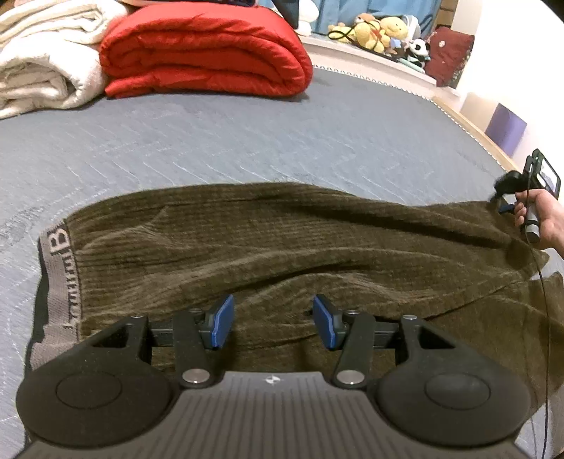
distance camera pixel (256, 112)
Give it in inches. Answer: approx. 22.3 inches
Range to the red blanket at (204, 53) in inches? Answer: approx. 20.8 inches
Camera distance of the grey bed at (246, 141) in inches? Answer: approx. 18.4 inches
I wonder if the waistband at (58, 278) is further away from the camera than pixel (121, 90). (Y/N) Answer: N
